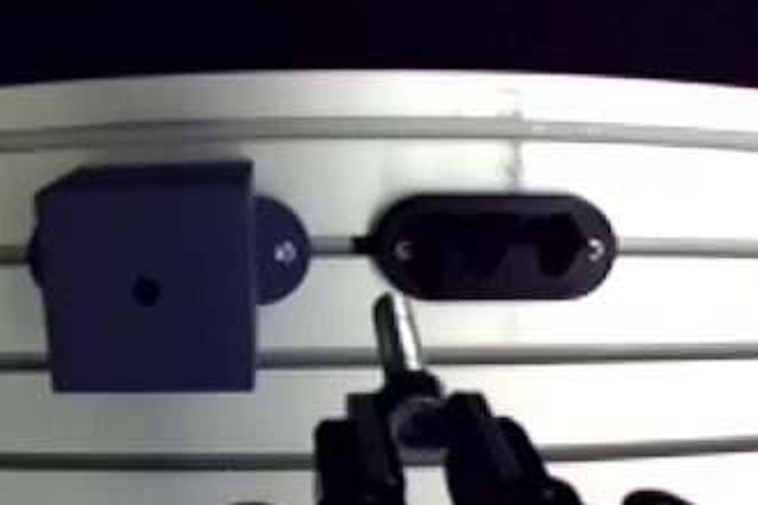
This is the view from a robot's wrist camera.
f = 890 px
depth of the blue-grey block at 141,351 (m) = 0.313
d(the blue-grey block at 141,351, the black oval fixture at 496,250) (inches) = 5.9
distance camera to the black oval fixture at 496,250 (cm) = 35.1
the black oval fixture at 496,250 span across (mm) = 44
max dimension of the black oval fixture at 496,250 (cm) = 11.2
